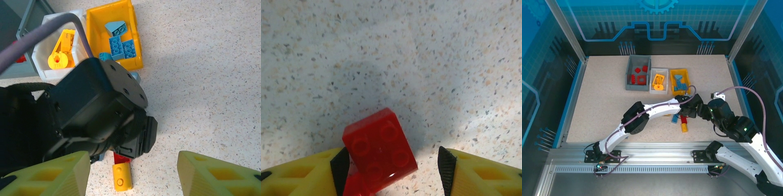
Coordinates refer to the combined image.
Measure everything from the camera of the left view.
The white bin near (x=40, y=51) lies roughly 16.9 in from the fingertips.
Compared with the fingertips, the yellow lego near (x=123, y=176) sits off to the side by 0.7 in left.
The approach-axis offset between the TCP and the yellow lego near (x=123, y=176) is 5.2 in.
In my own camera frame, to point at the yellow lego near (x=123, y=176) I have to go down.
